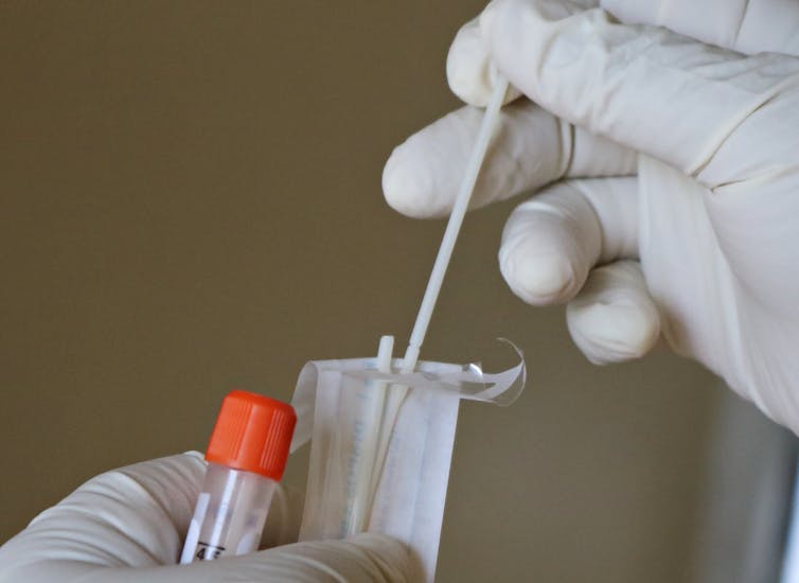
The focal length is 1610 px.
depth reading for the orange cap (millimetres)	299
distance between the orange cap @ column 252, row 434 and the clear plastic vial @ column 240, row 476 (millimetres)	12
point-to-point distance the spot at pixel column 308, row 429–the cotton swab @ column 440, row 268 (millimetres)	43
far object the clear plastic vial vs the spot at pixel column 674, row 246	spot at pixel column 674, row 246
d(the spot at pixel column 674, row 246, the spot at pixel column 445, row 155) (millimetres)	60
